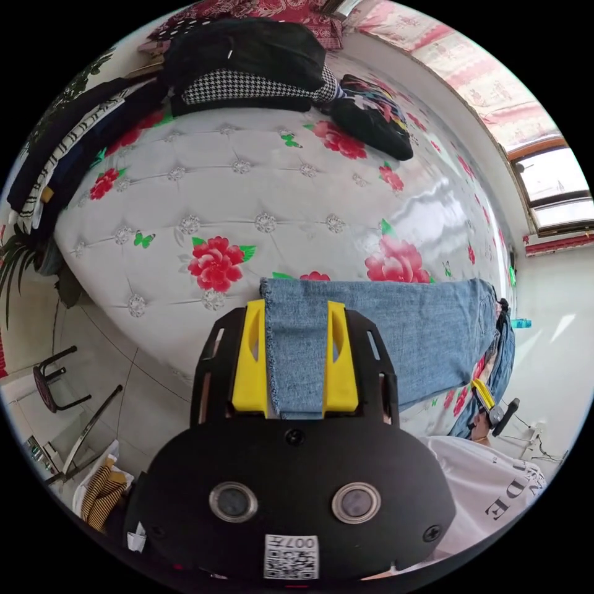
[request] Which is nearer to the camera, would you say: the surface at (220,274) or the surface at (304,218)? Return JSON.
[reply] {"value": "surface at (220,274)"}
[request] The surface at (205,172) closer than 13 centimeters to the lens? Return JSON.
[reply] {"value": false}
[request] Find the depth of the surface at (282,266). Give it in centimeters. Return JSON.
[reply] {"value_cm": 27.6}
[request] how far away is the surface at (427,217) from the camera in this shot
Give it in centimeters. Return JSON.
[reply] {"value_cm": 40.5}
[request] Please tell me the depth of the surface at (288,224) as seen from the camera. Give it in centimeters. Return JSON.
[reply] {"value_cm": 28.1}
